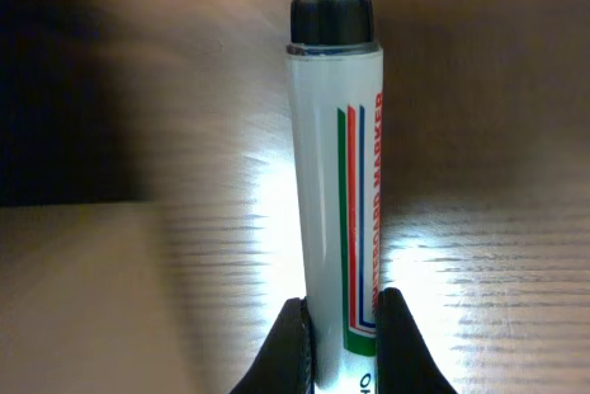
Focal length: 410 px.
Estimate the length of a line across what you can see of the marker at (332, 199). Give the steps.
True size: about 1.4 cm
Opposite edges: (300, 199), (380, 199)
Apparent size = 380 - 300 = 80 px
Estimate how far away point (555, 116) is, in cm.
10.1
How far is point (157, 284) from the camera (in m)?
0.14
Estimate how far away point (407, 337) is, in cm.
6.9
